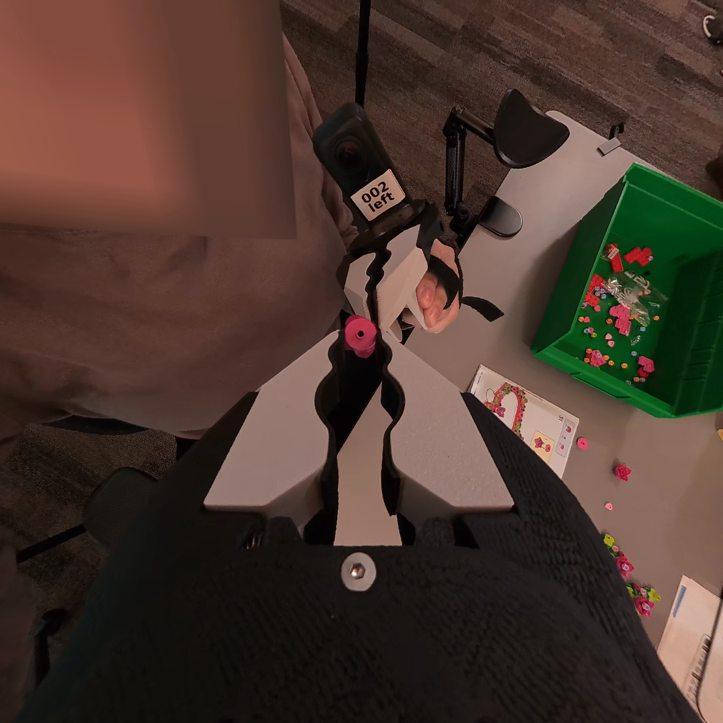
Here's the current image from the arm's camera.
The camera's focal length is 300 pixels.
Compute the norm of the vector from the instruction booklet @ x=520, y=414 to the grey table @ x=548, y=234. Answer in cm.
Approx. 31.1 cm.
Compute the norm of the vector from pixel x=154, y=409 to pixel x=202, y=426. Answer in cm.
Approx. 5.7 cm.
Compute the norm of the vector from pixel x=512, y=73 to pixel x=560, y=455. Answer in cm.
Approx. 207.3 cm.
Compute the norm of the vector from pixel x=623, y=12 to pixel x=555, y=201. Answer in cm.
Approx. 238.1 cm.
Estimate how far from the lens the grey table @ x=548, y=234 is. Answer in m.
Approx. 0.512 m.
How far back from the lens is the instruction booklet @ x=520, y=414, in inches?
Approx. 17.5 in.
